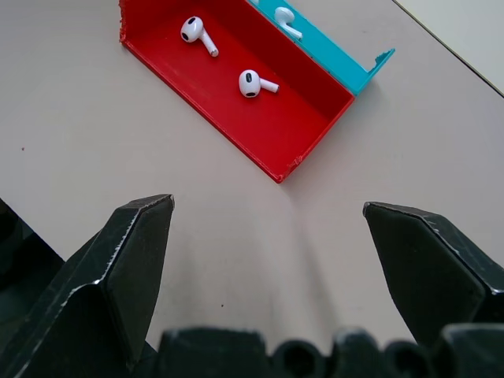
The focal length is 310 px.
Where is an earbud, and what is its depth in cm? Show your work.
Position in the image: (250, 84)
Edge pixels: (250, 97), (261, 79)
Size in pixels = √((261 − 250)² + (97 − 79)²) = 21 px
Physical size ≈ 1.5 cm
Depth = focal length × physical size ÷ size in pixels = 310 × 1.5 ÷ 21 = 22.1 cm
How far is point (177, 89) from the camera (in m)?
0.209
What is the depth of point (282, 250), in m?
0.193
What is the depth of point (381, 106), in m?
0.267
